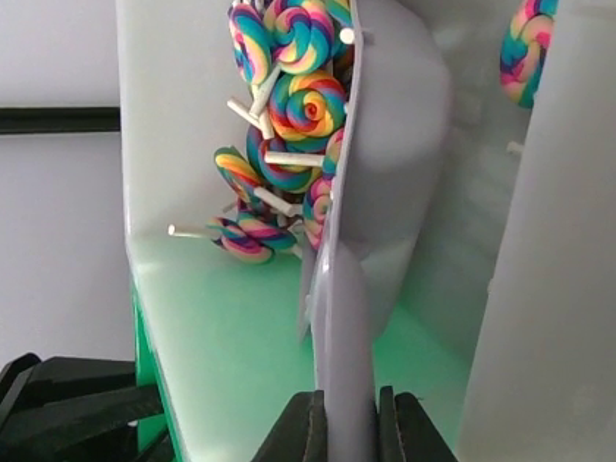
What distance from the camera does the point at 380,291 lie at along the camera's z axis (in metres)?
0.136

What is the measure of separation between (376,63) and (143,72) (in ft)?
0.356

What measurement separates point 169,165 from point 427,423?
0.161 metres

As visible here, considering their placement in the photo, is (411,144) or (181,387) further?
(181,387)

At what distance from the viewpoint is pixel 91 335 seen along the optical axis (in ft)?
2.561

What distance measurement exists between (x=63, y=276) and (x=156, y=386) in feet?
1.951

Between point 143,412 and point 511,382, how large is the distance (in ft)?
0.621

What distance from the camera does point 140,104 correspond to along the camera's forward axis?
204mm

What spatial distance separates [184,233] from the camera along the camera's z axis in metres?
0.220

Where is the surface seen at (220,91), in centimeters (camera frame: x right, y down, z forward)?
(-3.1, -5.1, 20.9)

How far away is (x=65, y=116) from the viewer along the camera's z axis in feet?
2.564

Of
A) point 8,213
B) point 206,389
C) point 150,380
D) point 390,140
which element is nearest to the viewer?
point 390,140

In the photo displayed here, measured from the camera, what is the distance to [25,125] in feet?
2.504

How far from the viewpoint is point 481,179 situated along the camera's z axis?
14.4 centimetres

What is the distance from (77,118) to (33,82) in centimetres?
9.5

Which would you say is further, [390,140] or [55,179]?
[55,179]

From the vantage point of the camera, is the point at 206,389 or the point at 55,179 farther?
the point at 55,179

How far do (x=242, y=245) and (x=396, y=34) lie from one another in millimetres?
96

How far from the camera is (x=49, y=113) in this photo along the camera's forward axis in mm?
775

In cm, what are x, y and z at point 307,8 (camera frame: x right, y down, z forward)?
(0.0, -5.9, 15.1)

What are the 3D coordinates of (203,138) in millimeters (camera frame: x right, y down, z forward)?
(-39, -34, 215)

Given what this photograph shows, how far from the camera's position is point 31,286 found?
0.761m

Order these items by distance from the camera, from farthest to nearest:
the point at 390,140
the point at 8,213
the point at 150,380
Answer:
1. the point at 8,213
2. the point at 150,380
3. the point at 390,140
